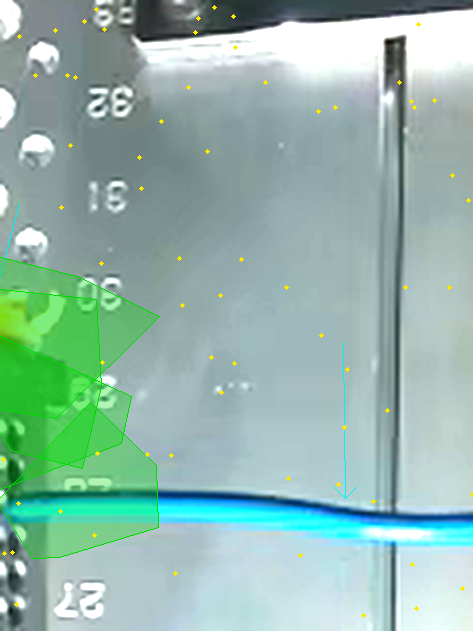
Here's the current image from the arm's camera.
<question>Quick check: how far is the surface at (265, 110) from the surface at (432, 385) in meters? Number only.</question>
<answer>0.064</answer>
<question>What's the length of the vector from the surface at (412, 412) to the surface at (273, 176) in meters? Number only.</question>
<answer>0.054</answer>
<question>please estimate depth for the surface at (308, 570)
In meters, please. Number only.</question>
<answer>0.203</answer>
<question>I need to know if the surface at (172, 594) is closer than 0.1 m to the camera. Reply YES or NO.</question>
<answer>NO</answer>
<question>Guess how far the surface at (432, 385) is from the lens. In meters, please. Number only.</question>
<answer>0.211</answer>
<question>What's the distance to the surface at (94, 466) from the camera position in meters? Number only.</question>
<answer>0.217</answer>
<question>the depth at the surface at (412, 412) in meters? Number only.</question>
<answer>0.210</answer>
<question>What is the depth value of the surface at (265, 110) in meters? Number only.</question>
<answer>0.236</answer>
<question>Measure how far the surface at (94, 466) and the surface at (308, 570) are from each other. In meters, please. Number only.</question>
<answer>0.045</answer>
